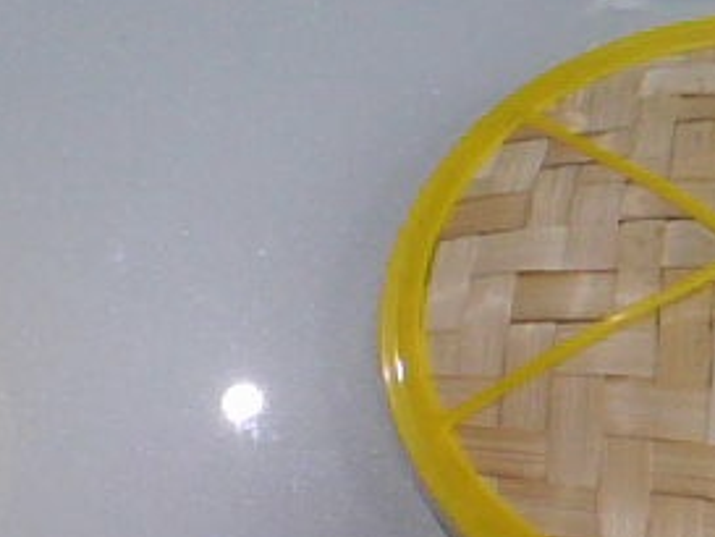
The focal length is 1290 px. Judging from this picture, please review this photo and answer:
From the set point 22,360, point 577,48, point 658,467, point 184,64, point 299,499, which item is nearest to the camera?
point 658,467

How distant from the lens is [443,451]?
1.196 ft

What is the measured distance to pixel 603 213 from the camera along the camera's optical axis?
38.7cm

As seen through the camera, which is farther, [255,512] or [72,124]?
[72,124]

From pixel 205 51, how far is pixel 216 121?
0.121 ft

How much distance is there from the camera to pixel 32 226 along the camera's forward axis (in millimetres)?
469

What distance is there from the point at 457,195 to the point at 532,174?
0.03m

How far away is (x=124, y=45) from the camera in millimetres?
512

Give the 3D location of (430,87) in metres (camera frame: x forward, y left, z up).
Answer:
(0.473, -0.026, 0.065)

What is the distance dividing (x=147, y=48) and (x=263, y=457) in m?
0.19

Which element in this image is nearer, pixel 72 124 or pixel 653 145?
pixel 653 145

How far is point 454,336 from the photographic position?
1.260 feet

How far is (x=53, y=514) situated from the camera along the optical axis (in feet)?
1.31

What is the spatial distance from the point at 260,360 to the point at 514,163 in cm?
10.3

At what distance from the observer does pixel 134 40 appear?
1.683 ft

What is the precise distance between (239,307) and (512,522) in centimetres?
13.1

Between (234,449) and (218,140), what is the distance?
12.8 centimetres

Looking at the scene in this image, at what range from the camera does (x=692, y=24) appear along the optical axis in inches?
17.32

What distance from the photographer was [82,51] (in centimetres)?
51.6

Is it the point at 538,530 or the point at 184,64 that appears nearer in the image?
the point at 538,530

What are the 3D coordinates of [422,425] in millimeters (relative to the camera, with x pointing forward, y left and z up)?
(372, -19, -46)

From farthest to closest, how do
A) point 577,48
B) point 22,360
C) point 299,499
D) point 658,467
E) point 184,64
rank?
1. point 184,64
2. point 577,48
3. point 22,360
4. point 299,499
5. point 658,467

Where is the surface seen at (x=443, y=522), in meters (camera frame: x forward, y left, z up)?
(0.376, -0.026, -0.075)
